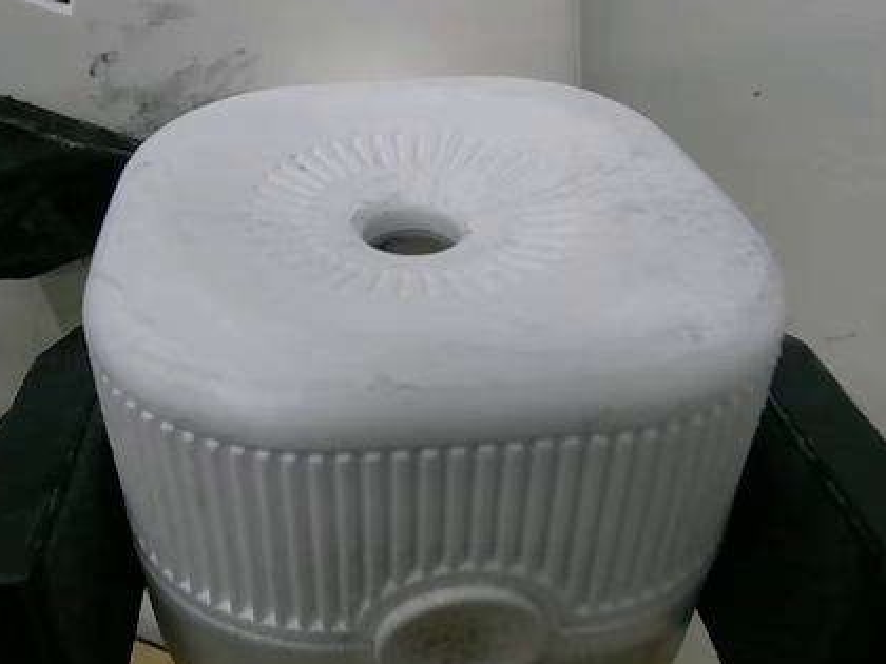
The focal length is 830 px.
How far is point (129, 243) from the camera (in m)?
0.069
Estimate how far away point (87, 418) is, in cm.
7.1
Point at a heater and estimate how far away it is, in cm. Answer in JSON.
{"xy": [435, 342], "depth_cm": 5.8}
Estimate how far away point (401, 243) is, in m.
0.077
